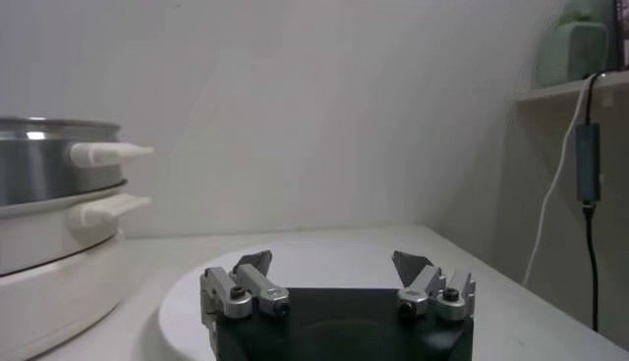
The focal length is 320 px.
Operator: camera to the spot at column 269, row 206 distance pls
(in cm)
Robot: 68.9
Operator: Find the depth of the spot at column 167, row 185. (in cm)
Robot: 66.1
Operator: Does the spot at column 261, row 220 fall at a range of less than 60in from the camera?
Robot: Yes
